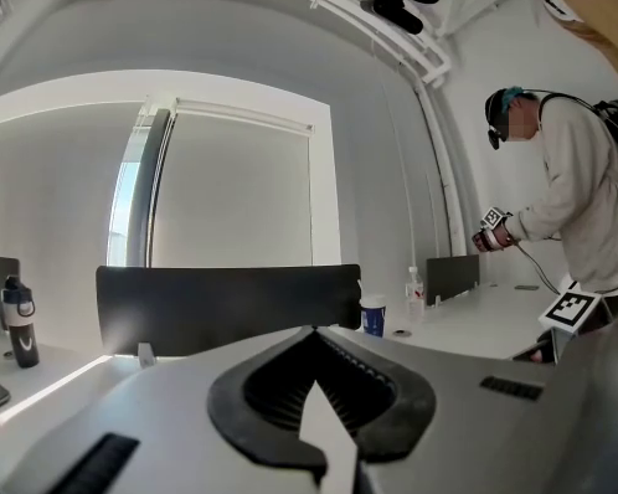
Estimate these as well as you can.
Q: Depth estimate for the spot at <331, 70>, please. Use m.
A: 0.860 metres
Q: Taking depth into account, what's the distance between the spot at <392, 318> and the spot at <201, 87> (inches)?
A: 51.7 inches
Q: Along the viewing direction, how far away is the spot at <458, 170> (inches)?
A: 51.5 inches
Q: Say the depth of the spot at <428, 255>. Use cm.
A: 105.8 centimetres
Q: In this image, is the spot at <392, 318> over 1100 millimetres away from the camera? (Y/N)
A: N
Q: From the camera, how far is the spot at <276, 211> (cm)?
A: 82.9 centimetres
